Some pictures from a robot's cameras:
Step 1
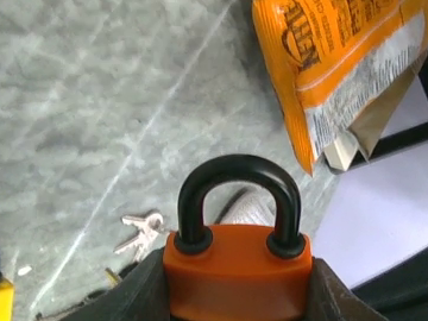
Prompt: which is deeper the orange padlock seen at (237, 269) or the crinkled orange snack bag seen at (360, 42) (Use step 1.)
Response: The crinkled orange snack bag.

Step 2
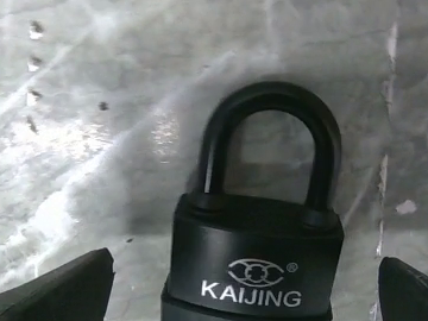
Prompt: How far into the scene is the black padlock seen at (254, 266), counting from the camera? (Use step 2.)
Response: 13.5 cm.

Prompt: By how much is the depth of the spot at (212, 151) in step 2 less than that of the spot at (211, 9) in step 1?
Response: 17.9 cm.

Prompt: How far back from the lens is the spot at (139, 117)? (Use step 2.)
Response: 14.9 cm.

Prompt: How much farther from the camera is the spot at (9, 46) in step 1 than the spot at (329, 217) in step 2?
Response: 8.3 cm.

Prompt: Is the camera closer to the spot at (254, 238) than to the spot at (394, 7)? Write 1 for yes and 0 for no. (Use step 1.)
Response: 1

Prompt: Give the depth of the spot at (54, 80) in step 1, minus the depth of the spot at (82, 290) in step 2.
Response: 12.3 cm.

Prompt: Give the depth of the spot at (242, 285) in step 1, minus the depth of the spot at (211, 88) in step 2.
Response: -2.2 cm.

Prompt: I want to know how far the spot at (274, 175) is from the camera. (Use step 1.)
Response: 11.6 cm.

